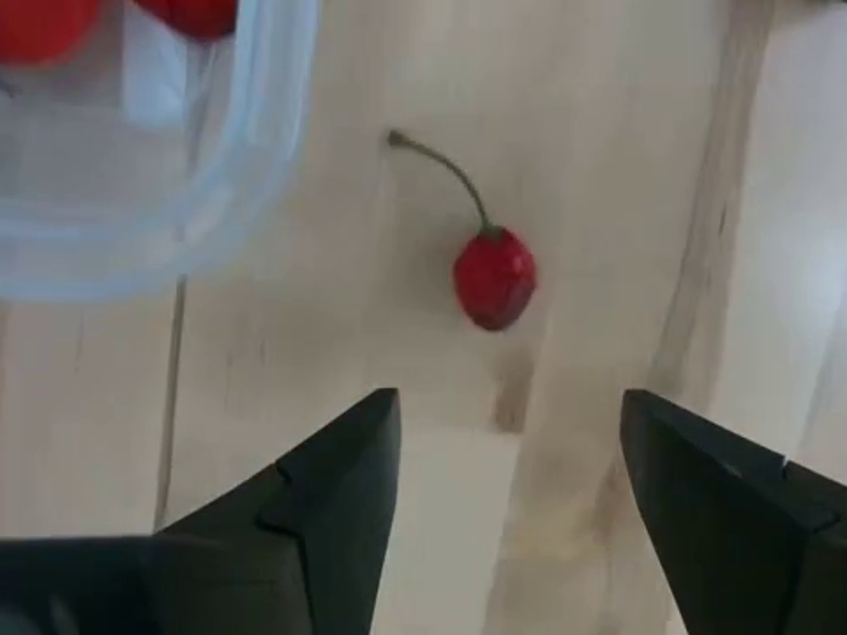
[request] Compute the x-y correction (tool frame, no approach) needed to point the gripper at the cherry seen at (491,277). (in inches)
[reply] left 0.2, up 0.7
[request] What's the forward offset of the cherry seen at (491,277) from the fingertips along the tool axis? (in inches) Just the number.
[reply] 1.3
